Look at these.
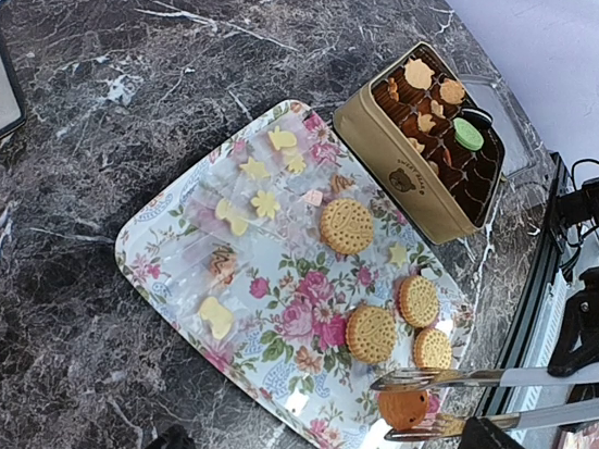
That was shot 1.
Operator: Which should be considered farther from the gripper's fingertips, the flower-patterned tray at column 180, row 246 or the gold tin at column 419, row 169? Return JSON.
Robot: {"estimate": "gold tin"}
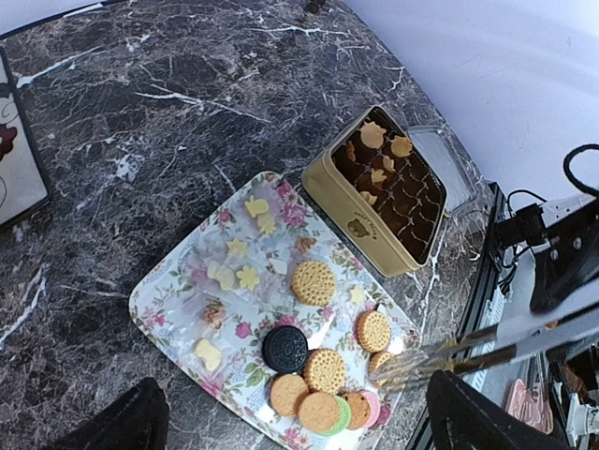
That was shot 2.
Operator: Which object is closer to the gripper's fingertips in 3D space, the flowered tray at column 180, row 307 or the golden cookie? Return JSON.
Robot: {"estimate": "flowered tray"}
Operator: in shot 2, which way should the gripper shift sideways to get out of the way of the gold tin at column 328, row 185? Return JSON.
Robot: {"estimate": "left"}
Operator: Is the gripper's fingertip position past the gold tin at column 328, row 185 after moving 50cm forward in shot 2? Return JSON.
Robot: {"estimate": true}
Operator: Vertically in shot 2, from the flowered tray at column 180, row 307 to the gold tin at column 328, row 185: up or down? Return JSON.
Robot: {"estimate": "up"}
